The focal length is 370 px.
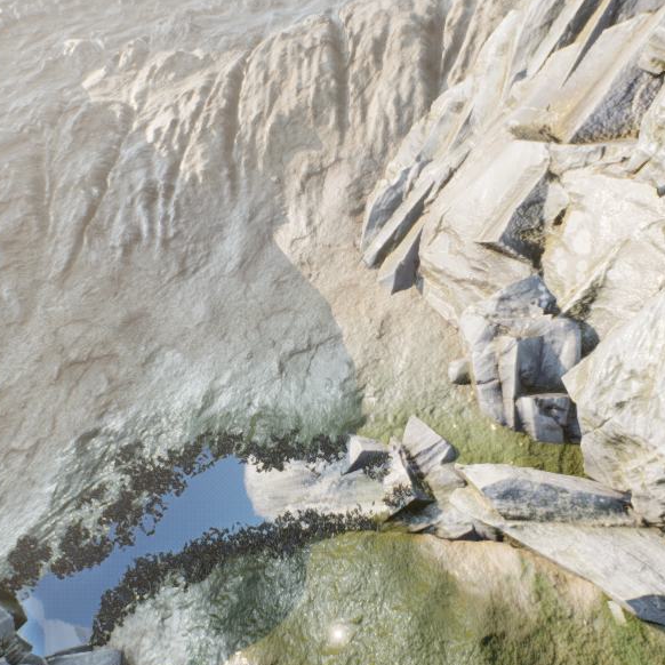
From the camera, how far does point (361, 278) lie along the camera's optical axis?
1888 cm

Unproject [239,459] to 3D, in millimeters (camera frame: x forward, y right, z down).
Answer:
(14345, -3710, 5000)

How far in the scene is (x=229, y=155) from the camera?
27721 mm

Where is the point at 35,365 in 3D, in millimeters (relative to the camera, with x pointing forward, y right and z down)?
(20242, -16951, 1848)

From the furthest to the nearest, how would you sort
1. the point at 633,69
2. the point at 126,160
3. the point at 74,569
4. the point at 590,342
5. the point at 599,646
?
1. the point at 126,160
2. the point at 74,569
3. the point at 633,69
4. the point at 590,342
5. the point at 599,646

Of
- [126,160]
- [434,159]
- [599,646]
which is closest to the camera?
[599,646]

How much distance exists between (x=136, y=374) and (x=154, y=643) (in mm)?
12511

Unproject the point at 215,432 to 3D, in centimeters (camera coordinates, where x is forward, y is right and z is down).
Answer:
(1565, -510, 430)

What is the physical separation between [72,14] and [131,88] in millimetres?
33843

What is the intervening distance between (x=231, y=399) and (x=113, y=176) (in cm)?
2298

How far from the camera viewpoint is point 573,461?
1064 cm

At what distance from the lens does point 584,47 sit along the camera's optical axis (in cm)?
1351

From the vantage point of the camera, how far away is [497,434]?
11.8 m

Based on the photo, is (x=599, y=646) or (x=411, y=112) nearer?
(x=599, y=646)

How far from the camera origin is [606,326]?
36.0ft

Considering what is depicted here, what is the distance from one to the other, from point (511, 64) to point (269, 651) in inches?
906

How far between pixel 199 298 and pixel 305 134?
14.5 m

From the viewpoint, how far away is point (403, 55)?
2557 centimetres

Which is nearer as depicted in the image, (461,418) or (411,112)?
(461,418)

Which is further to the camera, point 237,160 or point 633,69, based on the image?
point 237,160

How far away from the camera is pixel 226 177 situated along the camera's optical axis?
25952 millimetres

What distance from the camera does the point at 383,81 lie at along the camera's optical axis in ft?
83.2

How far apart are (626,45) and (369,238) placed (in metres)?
11.8
